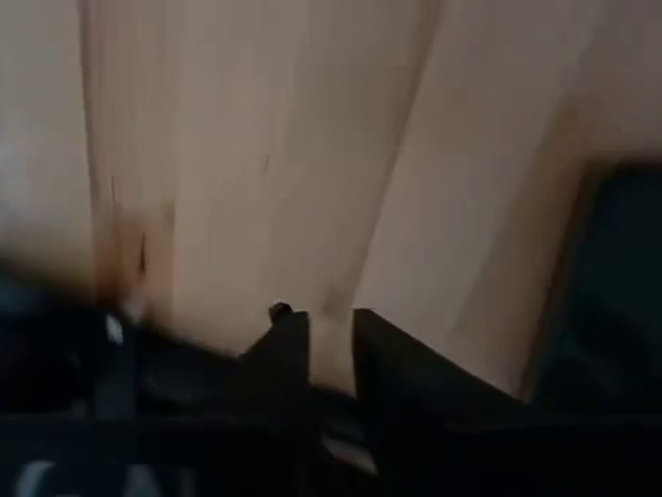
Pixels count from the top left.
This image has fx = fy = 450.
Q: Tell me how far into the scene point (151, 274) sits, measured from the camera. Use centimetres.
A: about 23.1 centimetres
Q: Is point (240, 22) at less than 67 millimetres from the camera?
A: no
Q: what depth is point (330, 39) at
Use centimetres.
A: about 16.6 centimetres
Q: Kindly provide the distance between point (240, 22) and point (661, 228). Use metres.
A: about 0.171 metres
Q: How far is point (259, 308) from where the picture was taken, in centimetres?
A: about 22.9 centimetres
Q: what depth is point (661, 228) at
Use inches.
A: about 6.6 inches
